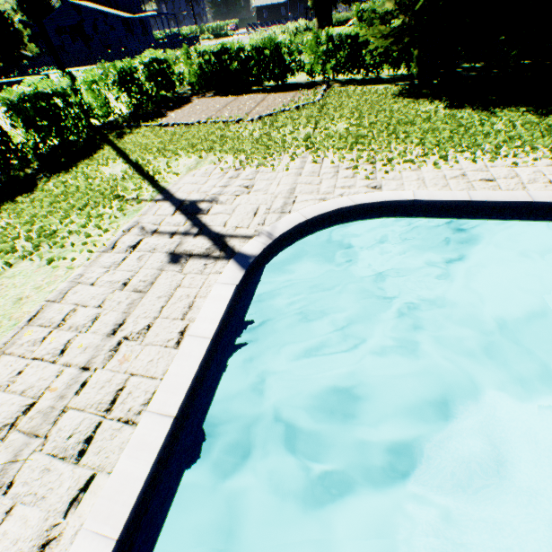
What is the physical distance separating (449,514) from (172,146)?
994 centimetres

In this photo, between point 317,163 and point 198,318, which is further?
point 317,163

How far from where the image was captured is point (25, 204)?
653 cm

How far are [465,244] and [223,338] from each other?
459 cm

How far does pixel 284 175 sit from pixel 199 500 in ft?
18.4

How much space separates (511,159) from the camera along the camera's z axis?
5561mm

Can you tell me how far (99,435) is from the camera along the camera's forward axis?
2551mm

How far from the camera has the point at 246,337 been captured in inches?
174

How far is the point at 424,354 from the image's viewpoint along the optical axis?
19.2ft

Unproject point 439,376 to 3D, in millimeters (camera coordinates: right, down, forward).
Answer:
(3113, 1916, 5497)

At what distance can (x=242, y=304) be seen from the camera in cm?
414

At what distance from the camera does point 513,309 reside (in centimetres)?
593

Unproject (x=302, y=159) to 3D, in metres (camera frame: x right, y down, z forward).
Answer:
(0.61, -2.73, 6.69)

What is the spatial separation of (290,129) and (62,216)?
629 centimetres

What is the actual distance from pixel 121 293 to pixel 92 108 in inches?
376

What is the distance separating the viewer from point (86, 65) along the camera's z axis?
37.2m

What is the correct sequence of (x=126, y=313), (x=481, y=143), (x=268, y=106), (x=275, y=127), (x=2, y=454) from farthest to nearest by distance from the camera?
1. (x=268, y=106)
2. (x=275, y=127)
3. (x=481, y=143)
4. (x=126, y=313)
5. (x=2, y=454)

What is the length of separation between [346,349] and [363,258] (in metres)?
2.02

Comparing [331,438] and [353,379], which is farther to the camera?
[353,379]

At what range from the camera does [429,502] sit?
4.19 m

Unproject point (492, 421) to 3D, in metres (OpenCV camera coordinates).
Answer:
(3.60, 2.42, 4.81)

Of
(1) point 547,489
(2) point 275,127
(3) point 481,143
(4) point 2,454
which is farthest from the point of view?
(2) point 275,127

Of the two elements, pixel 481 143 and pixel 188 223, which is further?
pixel 481 143
